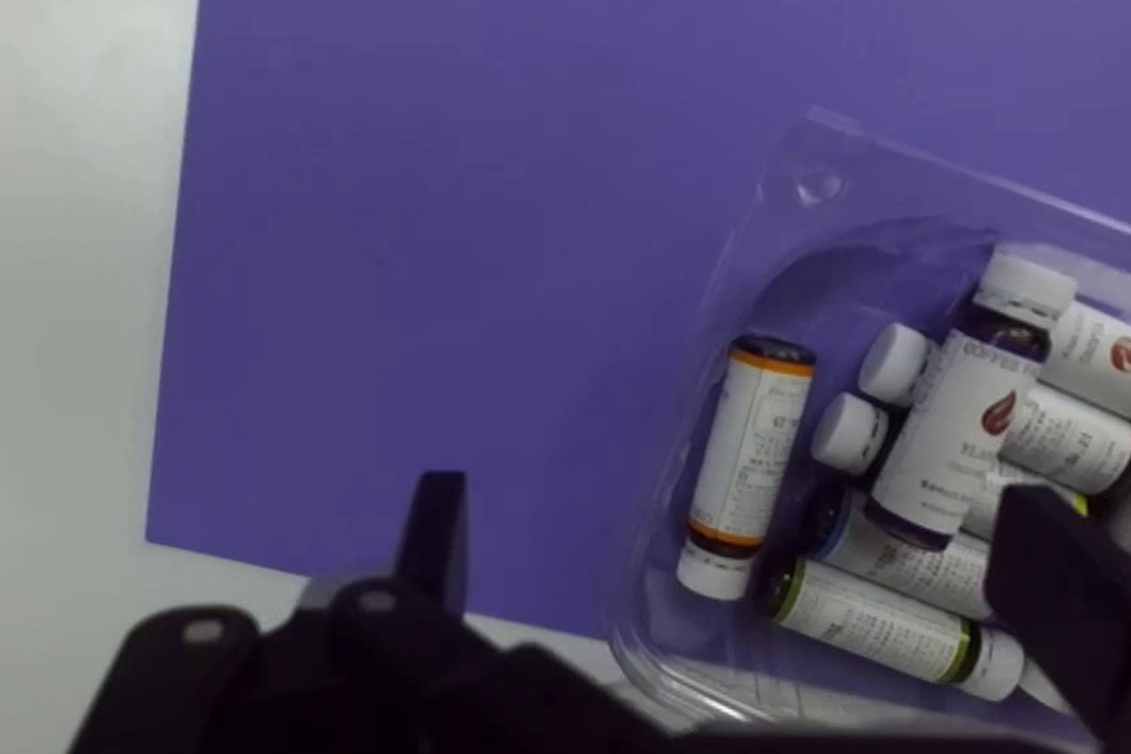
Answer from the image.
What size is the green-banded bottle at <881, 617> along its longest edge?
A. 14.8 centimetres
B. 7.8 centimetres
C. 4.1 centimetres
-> B
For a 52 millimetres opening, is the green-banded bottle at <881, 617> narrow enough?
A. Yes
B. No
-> A
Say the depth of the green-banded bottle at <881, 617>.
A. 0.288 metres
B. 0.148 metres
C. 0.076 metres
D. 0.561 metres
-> A
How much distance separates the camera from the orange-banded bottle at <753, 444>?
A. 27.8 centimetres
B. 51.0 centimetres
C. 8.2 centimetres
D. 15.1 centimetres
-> A
